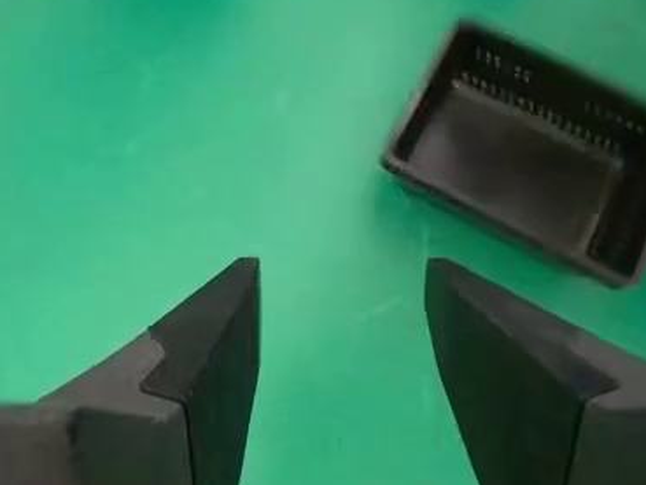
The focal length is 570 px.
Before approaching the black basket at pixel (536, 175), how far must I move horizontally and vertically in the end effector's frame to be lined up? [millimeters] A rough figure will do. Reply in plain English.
The gripper should go 150 mm to the right and 69 mm down.

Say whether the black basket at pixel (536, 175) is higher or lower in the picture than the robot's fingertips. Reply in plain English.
The black basket at pixel (536, 175) is higher in the picture.

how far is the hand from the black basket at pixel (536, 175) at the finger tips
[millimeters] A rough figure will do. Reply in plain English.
Distance from the fingertips to the black basket at pixel (536, 175): 310 mm.

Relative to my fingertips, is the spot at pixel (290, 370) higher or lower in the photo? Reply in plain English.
In the photo, the spot at pixel (290, 370) appears lower than the fingertips.

